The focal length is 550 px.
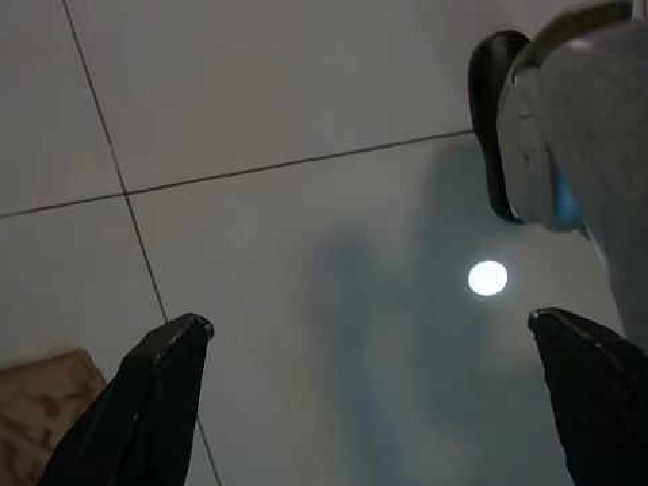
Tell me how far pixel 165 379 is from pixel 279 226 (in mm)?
555

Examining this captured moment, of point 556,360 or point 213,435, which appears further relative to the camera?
point 213,435

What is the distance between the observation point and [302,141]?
602mm

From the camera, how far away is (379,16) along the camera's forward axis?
557 mm

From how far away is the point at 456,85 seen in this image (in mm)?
570

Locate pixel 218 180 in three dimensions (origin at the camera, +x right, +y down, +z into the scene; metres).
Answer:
(-0.120, -0.070, 0.626)

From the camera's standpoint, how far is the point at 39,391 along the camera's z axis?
759mm

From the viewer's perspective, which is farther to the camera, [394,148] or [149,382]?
[394,148]

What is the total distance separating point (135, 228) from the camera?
65.7 centimetres

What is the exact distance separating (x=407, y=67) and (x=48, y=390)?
63.7cm

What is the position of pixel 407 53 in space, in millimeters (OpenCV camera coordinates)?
(85, -192, 565)

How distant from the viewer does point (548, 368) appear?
4.25 inches

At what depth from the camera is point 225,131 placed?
1.992ft

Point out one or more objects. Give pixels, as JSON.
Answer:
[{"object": "floor tiles", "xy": [286, 71]}]

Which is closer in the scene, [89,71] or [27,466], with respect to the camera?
[89,71]

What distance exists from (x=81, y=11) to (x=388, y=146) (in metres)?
0.35

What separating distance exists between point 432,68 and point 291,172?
0.602 ft

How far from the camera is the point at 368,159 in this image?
60.2 cm
